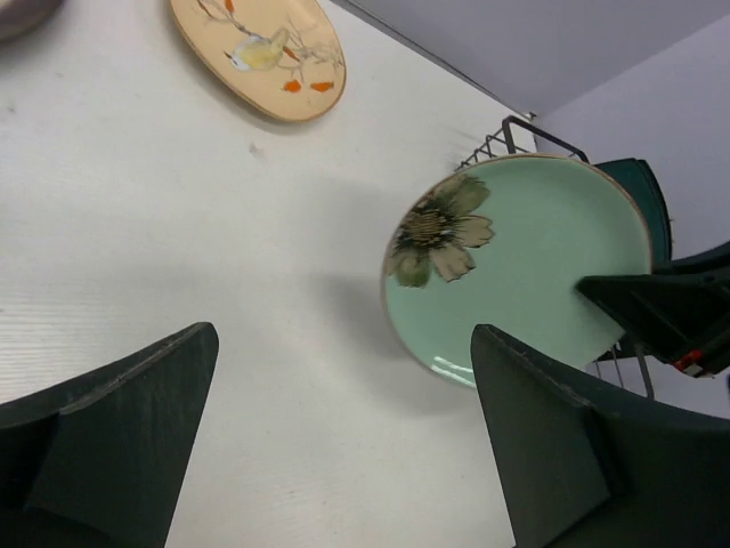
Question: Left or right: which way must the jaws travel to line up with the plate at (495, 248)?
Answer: Right.

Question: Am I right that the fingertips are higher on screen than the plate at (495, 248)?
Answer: No.

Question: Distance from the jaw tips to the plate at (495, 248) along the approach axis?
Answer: Approx. 14.8 cm.

